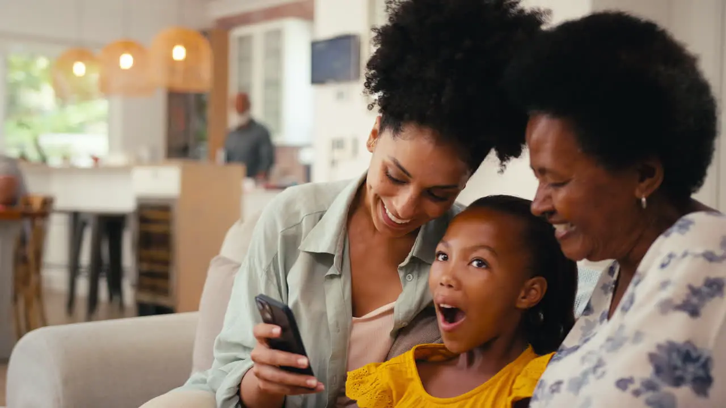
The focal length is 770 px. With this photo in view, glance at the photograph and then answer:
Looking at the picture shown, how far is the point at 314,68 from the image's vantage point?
15.7 feet

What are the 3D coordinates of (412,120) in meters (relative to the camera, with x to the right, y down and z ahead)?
(0.08, -0.14, 1.30)

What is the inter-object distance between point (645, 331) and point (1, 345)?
13.8 feet

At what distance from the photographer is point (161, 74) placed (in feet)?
18.1

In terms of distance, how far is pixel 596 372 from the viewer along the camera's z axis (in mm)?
845

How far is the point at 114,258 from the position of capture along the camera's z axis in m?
5.91

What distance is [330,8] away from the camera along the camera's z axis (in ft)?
15.6

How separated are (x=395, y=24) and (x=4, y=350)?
3.74m

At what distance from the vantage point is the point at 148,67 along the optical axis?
5836 millimetres

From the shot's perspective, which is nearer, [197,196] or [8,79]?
[197,196]

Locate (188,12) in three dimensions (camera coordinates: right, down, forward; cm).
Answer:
(-198, -218, 876)

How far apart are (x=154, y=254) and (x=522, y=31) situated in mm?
4494

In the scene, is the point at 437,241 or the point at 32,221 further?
the point at 32,221

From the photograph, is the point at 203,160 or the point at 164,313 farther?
the point at 203,160

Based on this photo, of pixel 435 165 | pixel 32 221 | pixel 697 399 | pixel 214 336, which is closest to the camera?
pixel 697 399

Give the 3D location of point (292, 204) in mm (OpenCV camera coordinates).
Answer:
(-141, 1, 1545)

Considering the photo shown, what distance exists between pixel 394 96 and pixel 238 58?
7.57 m

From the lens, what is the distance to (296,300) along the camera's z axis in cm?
144

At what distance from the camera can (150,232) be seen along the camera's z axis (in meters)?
5.39

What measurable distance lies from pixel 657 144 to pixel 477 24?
45 centimetres

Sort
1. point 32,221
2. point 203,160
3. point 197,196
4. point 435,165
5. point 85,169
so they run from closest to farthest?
point 435,165 < point 32,221 < point 197,196 < point 85,169 < point 203,160

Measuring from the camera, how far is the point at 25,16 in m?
7.58

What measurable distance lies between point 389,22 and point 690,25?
7.20ft
